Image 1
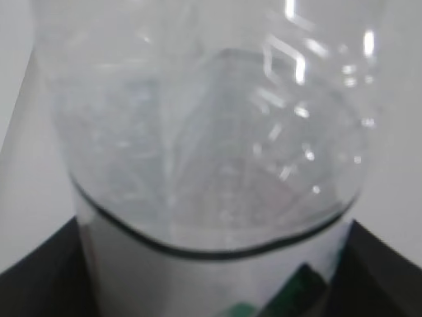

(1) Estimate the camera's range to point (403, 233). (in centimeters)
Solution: In camera coordinates, point (403, 233) has a depth of 28.7 cm.
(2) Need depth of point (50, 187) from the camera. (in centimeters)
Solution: The distance between the lens and point (50, 187) is 37.4 cm.
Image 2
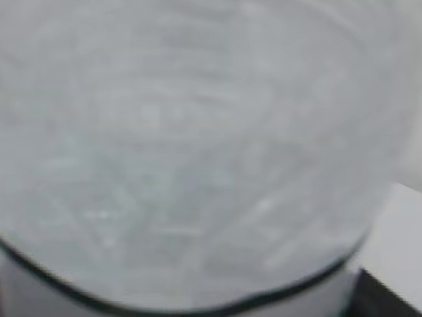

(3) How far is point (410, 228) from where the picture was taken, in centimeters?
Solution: The camera sees point (410, 228) at a depth of 41.2 cm.
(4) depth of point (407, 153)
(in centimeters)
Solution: From the lens, point (407, 153) is about 45.3 cm away.
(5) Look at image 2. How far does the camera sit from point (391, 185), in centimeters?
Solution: As far as I can tell, point (391, 185) is 43.7 cm from the camera.
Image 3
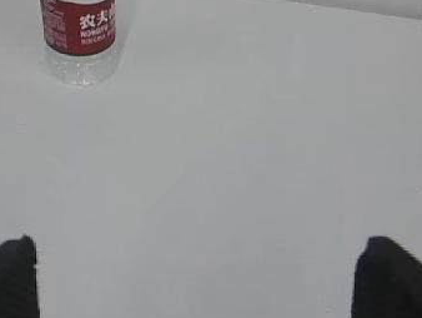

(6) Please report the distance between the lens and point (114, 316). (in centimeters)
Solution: From the lens, point (114, 316) is about 39.0 cm away.
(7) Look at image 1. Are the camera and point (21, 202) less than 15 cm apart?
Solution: Nope.
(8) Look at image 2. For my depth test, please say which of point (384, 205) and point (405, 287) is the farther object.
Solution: Between point (384, 205) and point (405, 287), the object deeper in the scene is point (384, 205).
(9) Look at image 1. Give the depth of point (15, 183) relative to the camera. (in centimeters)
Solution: The depth of point (15, 183) is 38.4 cm.
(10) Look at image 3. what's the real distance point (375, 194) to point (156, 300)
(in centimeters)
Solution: The straight-line distance between point (375, 194) and point (156, 300) is 19.4 cm.
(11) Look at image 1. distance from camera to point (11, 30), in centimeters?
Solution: The camera's distance to point (11, 30) comes out to 44.5 cm.
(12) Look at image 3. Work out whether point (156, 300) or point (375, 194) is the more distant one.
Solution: Depth comparison of point (156, 300) and point (375, 194): the farther is point (375, 194).
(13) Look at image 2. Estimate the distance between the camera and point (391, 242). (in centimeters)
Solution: The depth of point (391, 242) is 39.8 cm.
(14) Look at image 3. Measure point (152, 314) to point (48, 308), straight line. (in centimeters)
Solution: The segment joining point (152, 314) and point (48, 308) has a length of 6.6 cm.
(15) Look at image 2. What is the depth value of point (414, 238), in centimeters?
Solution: Point (414, 238) sits 40.3 cm from the camera.
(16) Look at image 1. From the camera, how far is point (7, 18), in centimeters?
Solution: Point (7, 18) appears at a camera distance of 43.6 cm.
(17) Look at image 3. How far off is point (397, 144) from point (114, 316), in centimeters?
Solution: Straight-line distance, point (114, 316) to point (397, 144): 28.1 cm.
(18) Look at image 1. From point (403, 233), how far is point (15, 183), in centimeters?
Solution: The straight-line distance between point (403, 233) and point (15, 183) is 33.3 cm.
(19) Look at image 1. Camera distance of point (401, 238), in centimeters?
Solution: The image puts point (401, 238) at a depth of 28.8 cm.
